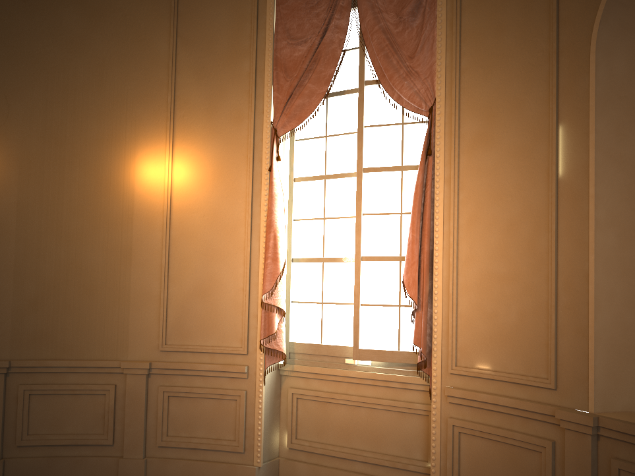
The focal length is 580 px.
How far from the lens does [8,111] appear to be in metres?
4.57

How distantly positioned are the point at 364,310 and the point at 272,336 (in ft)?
2.29

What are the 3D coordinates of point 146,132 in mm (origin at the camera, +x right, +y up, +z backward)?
(-1316, 812, -4628)

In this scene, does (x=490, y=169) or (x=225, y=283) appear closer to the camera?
(x=490, y=169)

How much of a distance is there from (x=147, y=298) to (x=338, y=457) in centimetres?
186

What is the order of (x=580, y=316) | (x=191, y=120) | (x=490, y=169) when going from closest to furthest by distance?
(x=580, y=316) < (x=490, y=169) < (x=191, y=120)

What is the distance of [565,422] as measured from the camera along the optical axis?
2.77m

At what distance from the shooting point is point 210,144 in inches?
179

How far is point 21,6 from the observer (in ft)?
15.3

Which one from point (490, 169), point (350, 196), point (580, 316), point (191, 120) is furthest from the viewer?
point (191, 120)

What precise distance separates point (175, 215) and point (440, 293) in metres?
2.15

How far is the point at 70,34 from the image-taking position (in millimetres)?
4689

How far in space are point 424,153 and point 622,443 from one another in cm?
197

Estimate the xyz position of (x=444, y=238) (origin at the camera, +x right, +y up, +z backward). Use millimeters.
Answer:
(783, -2, -3563)

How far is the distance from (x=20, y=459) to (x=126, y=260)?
1.63m

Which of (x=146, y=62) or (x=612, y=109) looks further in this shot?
(x=146, y=62)

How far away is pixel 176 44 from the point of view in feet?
15.3

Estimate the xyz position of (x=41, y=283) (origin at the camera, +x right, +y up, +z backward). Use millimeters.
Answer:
(-2070, -347, -4504)

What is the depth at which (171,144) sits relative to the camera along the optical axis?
458 cm

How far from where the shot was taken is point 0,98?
4568mm

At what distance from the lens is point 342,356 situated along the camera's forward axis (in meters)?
4.18

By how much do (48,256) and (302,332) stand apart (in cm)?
200
